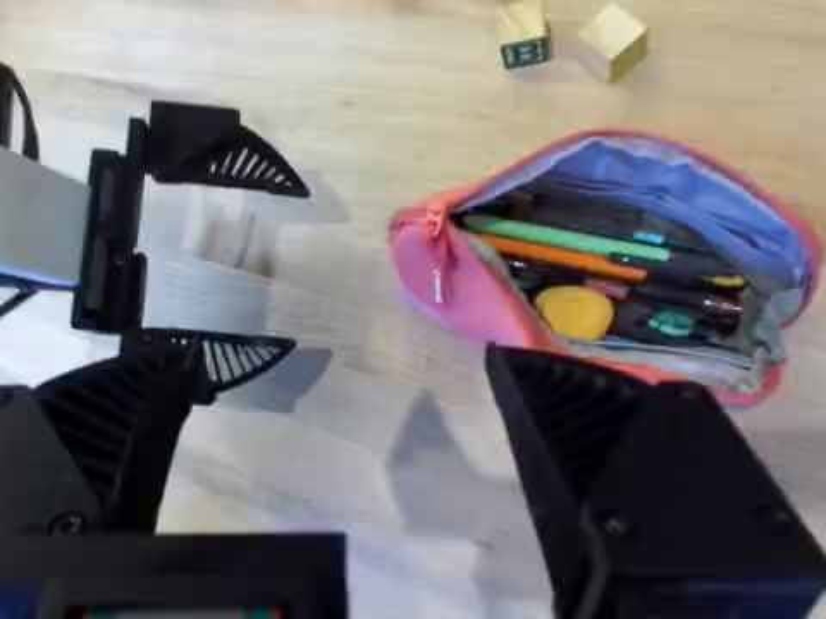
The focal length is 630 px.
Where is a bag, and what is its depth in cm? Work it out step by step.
Position in the image: (630, 169)
Edges: (423, 201), (810, 300)
Apparent size = sqrt((810 - 423)**2 + (300 - 201)**2) = 399 px
Real size ~ 19.7 cm
Distance = focal length * real size / apparent size = 630 * 19.7 / 399 = 31.1 cm
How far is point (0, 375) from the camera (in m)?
0.543
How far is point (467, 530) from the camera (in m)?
0.383
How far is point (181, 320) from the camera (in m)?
0.491
